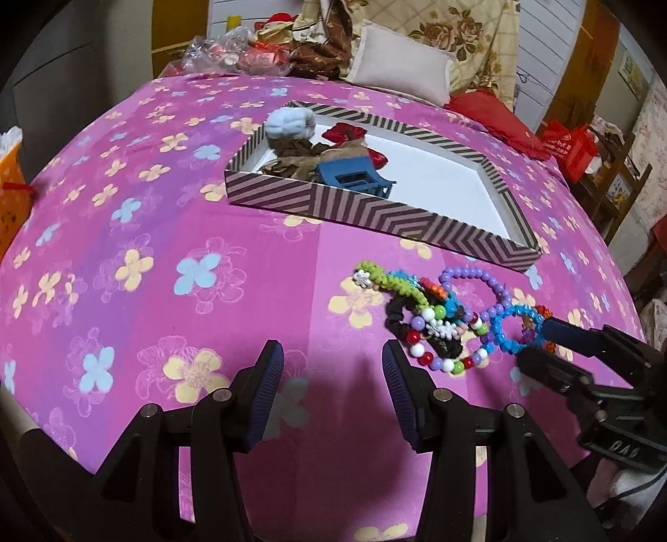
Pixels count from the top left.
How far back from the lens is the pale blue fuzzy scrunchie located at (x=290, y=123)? Roughly 24.8 centimetres from the viewpoint.
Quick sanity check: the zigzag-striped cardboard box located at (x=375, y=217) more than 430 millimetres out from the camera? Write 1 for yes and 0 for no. 0
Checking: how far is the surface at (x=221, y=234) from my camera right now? Somewhere near 19.7 centimetres.
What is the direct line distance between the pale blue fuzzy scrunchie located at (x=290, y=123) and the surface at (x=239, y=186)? Close to 11.3 centimetres.
